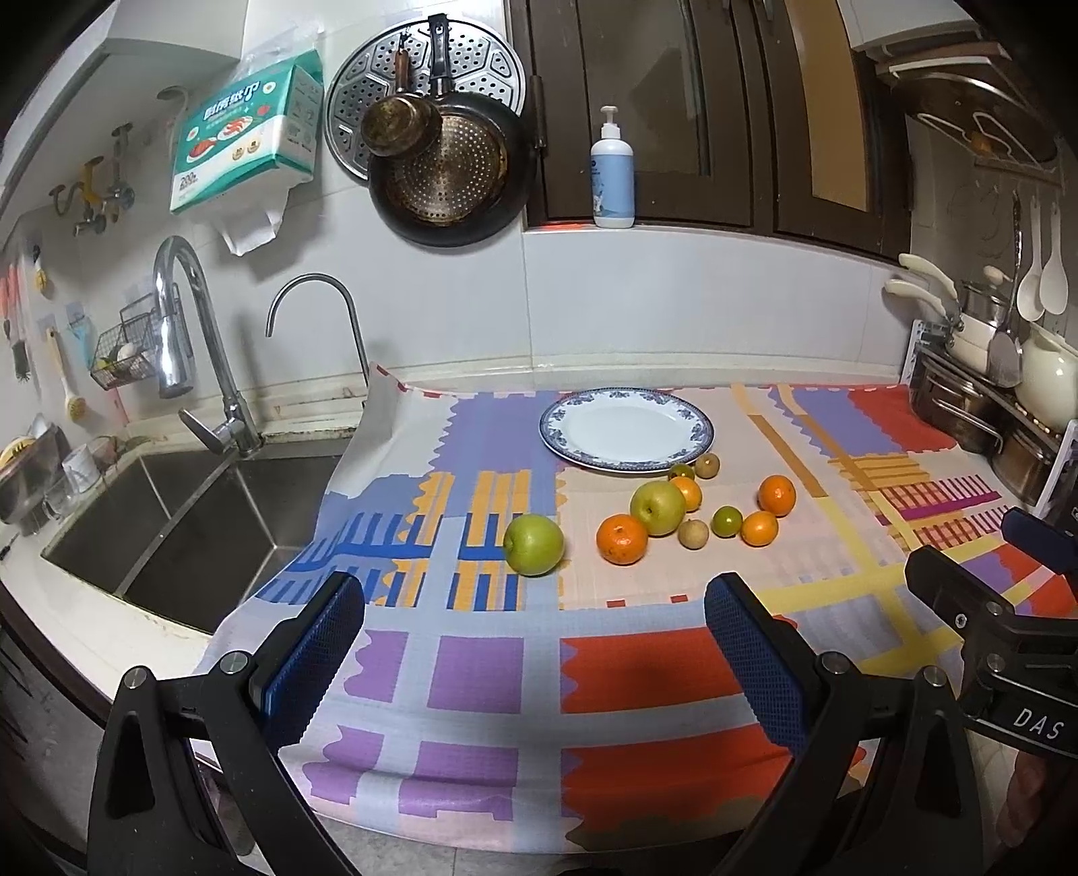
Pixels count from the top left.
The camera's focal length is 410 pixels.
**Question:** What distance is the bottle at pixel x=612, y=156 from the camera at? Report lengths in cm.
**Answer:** 44.1 cm

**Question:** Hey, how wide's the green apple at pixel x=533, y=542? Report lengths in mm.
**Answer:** 48 mm

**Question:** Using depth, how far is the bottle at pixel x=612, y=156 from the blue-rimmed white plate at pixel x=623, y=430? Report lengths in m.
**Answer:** 0.376 m

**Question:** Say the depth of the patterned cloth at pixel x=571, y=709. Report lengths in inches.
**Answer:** 8.9 in

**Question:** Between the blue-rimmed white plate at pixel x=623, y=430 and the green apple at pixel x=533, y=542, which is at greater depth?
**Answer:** the blue-rimmed white plate

